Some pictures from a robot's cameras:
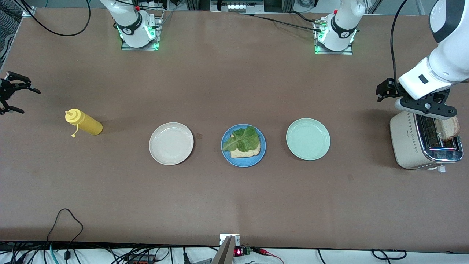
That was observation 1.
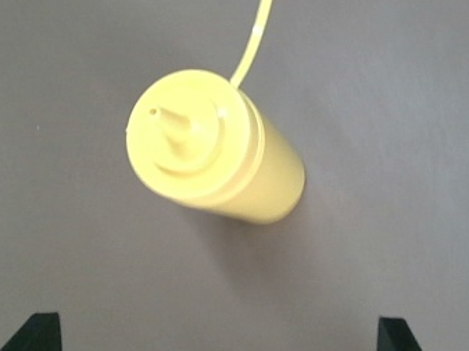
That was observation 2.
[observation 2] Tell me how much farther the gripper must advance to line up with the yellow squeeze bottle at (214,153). 7.7 cm
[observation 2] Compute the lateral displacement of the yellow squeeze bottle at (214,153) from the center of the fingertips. left 0.8 cm
